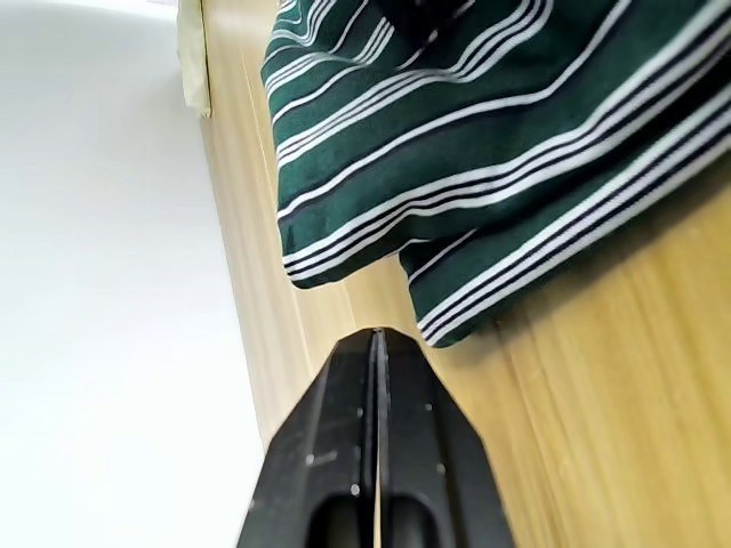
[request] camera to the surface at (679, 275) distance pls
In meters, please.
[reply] 0.084
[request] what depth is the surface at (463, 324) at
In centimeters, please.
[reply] 11.0
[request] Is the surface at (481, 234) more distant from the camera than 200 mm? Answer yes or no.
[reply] no
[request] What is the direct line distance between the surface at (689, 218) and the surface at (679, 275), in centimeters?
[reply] 1.4
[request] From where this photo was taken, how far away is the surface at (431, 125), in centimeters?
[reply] 9.9
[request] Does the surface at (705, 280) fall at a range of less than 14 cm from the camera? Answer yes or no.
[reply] yes
